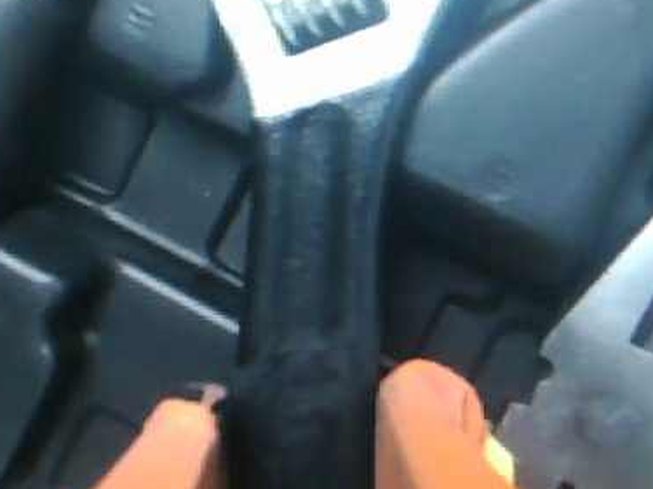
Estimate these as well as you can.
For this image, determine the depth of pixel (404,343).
130 millimeters
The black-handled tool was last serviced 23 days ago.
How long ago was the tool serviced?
23 days ago.
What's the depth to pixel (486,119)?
115 millimeters
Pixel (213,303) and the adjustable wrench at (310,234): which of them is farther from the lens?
pixel (213,303)
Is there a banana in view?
No, there isn't.
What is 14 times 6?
14 times 6 is 84.
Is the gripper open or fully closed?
The orange fingertips are apart, so the gripper is at least partly open.
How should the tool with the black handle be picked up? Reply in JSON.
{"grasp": "black handle", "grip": "firm", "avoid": "knocking the metal head against nearby items"}
